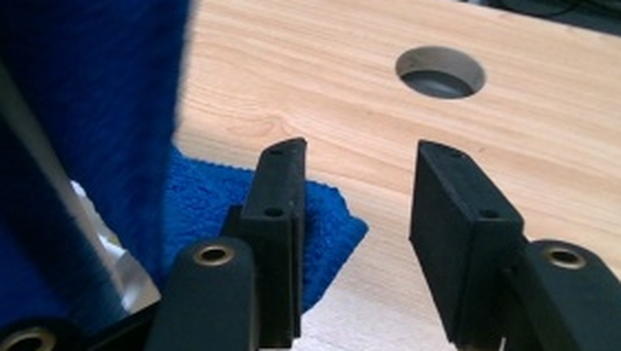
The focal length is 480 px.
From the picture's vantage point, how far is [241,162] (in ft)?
0.721

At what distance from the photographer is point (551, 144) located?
0.751 ft

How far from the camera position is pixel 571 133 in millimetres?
234

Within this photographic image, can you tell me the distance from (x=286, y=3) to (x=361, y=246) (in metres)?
0.196

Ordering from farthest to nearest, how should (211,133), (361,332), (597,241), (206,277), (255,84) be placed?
(255,84), (211,133), (597,241), (361,332), (206,277)

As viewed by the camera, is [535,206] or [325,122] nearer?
[535,206]

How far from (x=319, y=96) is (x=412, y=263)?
10.8 centimetres

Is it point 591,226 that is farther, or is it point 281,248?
point 591,226

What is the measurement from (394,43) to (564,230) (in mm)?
148

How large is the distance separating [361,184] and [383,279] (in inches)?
1.86

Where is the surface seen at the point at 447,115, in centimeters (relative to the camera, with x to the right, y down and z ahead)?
(7.0, -3.0, 24.2)

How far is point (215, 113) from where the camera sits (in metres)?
0.242

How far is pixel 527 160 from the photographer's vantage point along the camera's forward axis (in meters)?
0.221

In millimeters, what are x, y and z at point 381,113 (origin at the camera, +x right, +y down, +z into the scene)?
(36, -31, 243)

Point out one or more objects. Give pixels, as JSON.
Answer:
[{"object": "cloth", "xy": [20, 67]}]

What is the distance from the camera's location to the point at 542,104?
0.248m

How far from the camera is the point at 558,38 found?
0.958 feet

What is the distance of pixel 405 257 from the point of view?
0.186 m
